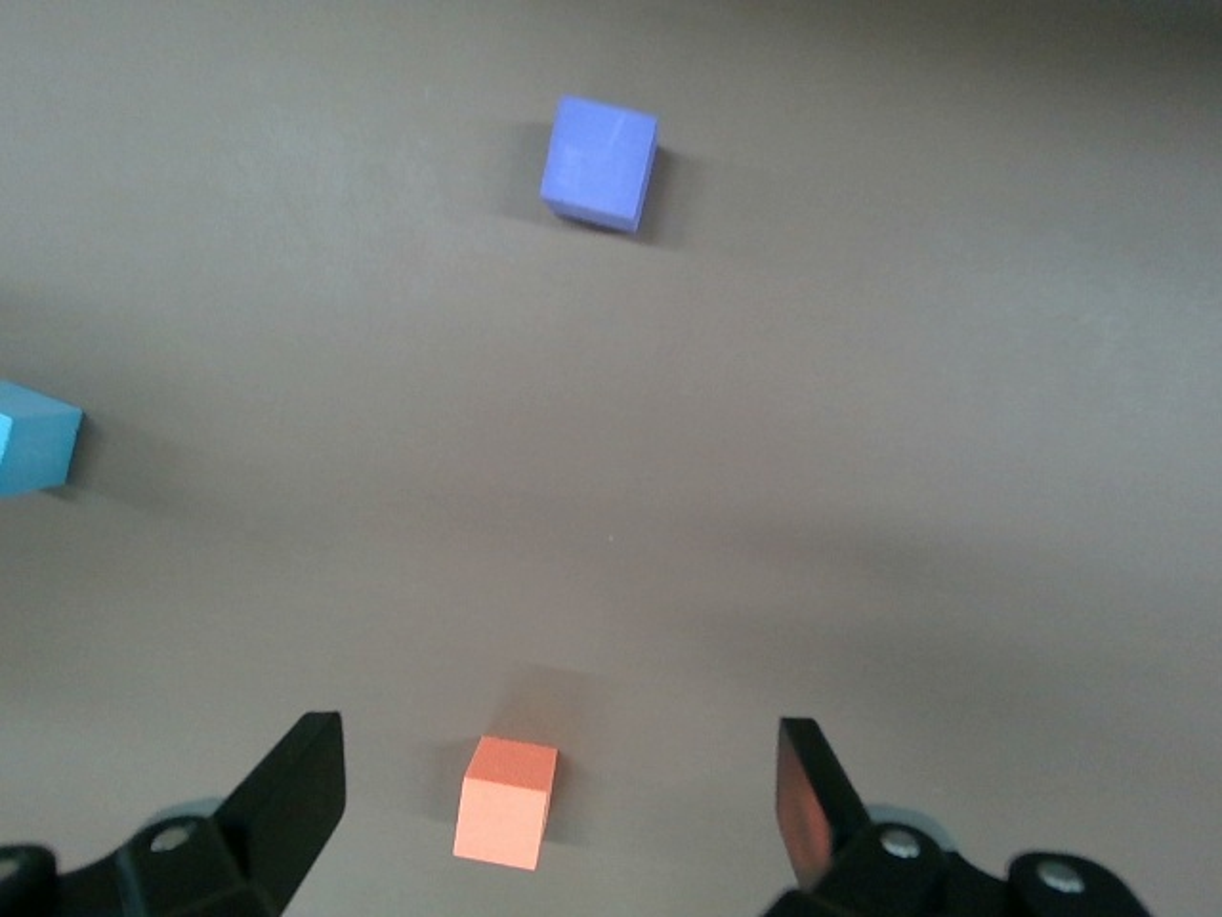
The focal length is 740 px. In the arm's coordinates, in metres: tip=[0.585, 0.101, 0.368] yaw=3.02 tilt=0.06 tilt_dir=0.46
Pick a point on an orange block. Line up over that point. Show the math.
Orange block: at (506, 805)
Where the gripper would land: (621, 467)
Error right in the picture ≈ -0.081 m
Error up in the picture ≈ -0.233 m
Picture right, in the arm's axes = (cos(yaw), sin(yaw)) = (cos(3.02), sin(3.02)) = (-0.993, 0.121)
Picture up, in the arm's axes = (-sin(yaw), cos(yaw)) = (-0.121, -0.993)
Move = error right · picture right + error up · picture up = -0.081 · (-0.993, 0.121) + (-0.233) · (-0.121, -0.993) = (0.109, 0.222) m
Goal = tip + move = (0.585, 0.101) + (0.109, 0.222) = (0.694, 0.323) m
Length of the move = √(0.109² + 0.222²) = 0.247 m
Lined up before the move (within 0.02 m)? 0.247 ≥ 0.02, so no
